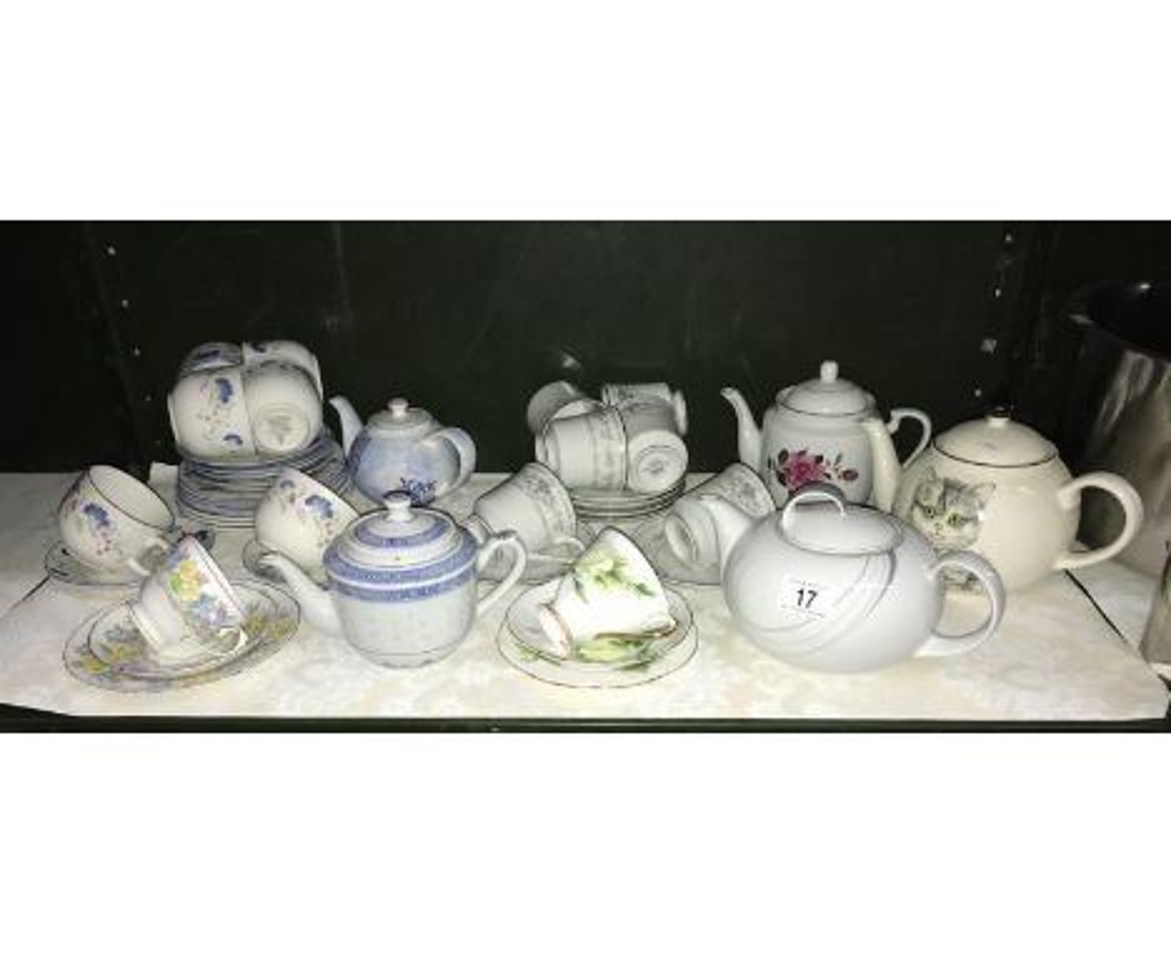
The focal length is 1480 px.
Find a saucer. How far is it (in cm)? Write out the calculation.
Location: (146, 671)
Endpoints: (66, 666), (299, 621)
Size in the image = sqrt((299 - 66)**2 + (666 - 621)**2) = 237 px
Real size ~ 20.0 cm
Depth = focal length * real size / size in the image = 1480 * 20.0 / 237 = 124.9 cm
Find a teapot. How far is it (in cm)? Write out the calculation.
Location: (839, 584)
Endpoints: (721, 551), (999, 624)
Size in the image = sqrt((999 - 721)**2 + (624 - 551)**2) = 287 px
Real size ~ 22.7 cm
Depth = focal length * real size / size in the image = 1480 * 22.7 / 287 = 117.1 cm
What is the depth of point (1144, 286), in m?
1.405
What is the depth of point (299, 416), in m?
1.410
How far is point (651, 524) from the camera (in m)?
1.426
